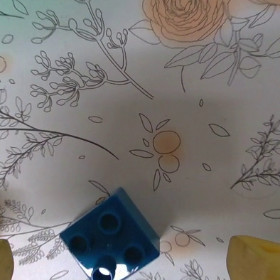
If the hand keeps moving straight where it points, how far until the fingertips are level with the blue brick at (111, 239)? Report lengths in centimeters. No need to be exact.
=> About 2 cm.
